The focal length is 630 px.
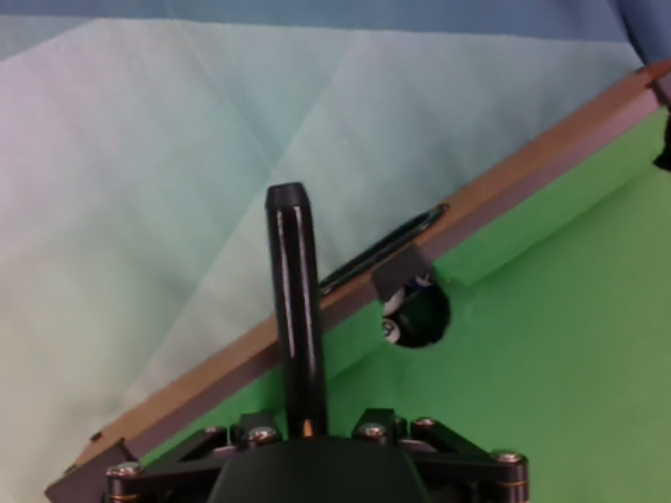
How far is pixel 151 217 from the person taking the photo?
12.96 inches

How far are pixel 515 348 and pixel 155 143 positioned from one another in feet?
0.68

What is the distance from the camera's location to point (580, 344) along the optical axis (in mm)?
296

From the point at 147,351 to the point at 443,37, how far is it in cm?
22.8

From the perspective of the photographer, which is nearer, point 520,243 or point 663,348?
point 520,243

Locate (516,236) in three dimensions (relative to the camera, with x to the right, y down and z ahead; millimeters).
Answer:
(78, -6, 274)

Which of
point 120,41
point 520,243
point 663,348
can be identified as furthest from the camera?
point 120,41

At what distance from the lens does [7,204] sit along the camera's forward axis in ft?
1.06

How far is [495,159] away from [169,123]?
0.17 metres

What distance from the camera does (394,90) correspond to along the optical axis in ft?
1.10

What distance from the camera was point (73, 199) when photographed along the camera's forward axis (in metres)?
0.33

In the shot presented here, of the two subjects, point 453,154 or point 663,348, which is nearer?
point 663,348

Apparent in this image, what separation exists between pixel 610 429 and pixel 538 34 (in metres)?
0.20

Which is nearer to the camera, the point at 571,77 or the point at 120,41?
the point at 120,41

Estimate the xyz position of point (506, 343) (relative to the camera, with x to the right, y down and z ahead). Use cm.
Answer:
(7.9, 4.2, 29.4)

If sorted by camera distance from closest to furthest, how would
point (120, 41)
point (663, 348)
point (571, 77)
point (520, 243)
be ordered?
point (520, 243) < point (663, 348) < point (120, 41) < point (571, 77)

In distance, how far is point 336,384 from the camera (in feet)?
0.95

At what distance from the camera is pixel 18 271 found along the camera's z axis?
0.33m

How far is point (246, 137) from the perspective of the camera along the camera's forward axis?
330mm

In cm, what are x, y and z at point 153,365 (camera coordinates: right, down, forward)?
(-9.7, 6.1, 33.5)

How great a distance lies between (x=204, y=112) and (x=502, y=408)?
208mm

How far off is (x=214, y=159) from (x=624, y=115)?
0.20 m

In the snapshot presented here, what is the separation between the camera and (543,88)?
0.34 meters
